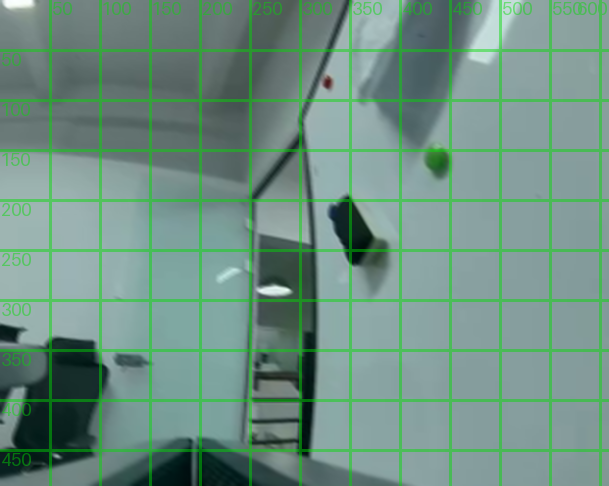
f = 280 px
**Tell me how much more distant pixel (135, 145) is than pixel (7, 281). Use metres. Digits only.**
0.684

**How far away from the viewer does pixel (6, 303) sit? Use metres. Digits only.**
0.913

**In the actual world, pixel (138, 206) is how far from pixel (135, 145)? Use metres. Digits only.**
0.483

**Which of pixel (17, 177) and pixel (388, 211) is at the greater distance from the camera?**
pixel (17, 177)

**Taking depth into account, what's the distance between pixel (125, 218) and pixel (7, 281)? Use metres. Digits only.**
0.817

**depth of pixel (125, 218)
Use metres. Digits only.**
1.435

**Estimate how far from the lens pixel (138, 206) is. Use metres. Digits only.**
1.503

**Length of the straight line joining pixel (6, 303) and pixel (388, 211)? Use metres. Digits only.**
1.818

